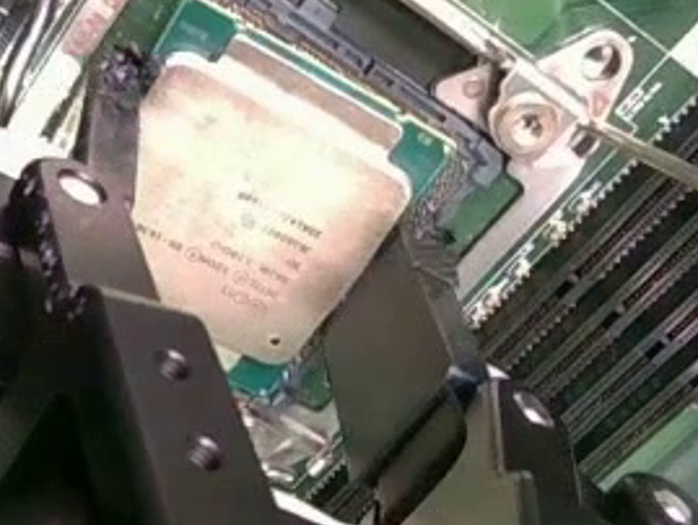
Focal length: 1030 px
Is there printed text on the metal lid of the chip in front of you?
Yes, there is.

From this vantage point, how far off is the cpu @ (255,185) in inches? Roughly is fine. Return JSON.
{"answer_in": 6}

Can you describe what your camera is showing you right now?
I'm looking closely at computer hardware, with dark gripper parts reaching in from the bottom and left. Between them is a square chip with a silvery metal lid, and around it are green circuit board, metal brackets and a row of long dark slots.

Is it the spot at pixel (683,55) or the spot at pixel (6,349) that's closer to the camera? Return JSON.
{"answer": "spot at pixel (6,349)"}

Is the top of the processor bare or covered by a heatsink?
The top of the processor is bare, with no heatsink on it.

delta depth the spot at pixel (478,198) vs the spot at pixel (577,523) in inches? Roughly is fine. Return JSON.
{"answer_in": 2}

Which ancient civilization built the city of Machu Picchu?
Machu Picchu was built by the Inca civilization.

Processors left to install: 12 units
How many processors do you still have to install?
12 units

how far between the cpu @ (255,185) and the spot at pixel (6,349)
(in inches) Roughly is fine. Return JSON.
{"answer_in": 2}

